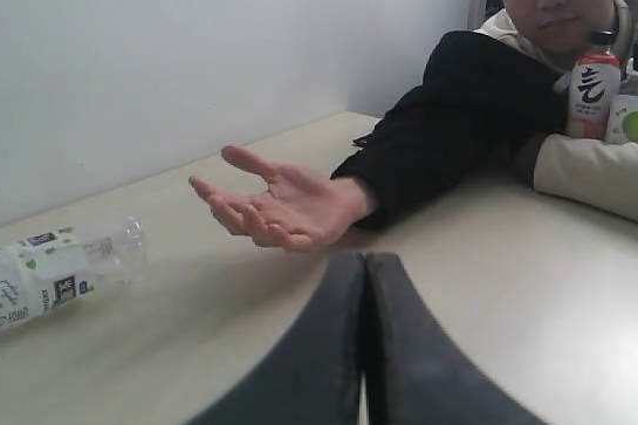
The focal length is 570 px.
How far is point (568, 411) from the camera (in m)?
0.42
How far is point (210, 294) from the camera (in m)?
0.54
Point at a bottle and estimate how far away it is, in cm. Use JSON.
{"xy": [47, 269], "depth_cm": 47.7}
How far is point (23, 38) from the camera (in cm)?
61.0
